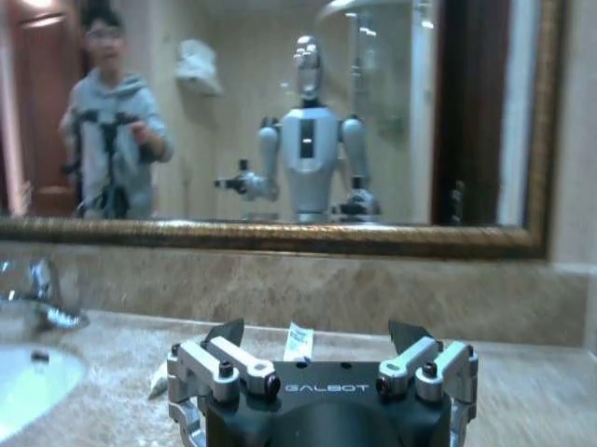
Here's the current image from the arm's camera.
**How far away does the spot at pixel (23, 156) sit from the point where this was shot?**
The camera sees the spot at pixel (23, 156) at a depth of 2.20 metres.

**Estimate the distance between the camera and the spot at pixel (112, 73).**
In this image, the depth of the spot at pixel (112, 73) is roughly 1.60 metres.

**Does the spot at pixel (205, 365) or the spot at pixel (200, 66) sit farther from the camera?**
Of the spot at pixel (205, 365) and the spot at pixel (200, 66), the one sitting further away is the spot at pixel (200, 66).

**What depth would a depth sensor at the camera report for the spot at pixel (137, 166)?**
The range from the camera to the spot at pixel (137, 166) is 1.70 metres.

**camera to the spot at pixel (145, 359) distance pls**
From the viewpoint of this photo, the spot at pixel (145, 359) is 0.56 metres away.

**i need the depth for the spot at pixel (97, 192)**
The depth of the spot at pixel (97, 192) is 1.63 metres.

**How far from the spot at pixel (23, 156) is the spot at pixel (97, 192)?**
The spot at pixel (97, 192) and the spot at pixel (23, 156) are 1.10 metres apart.

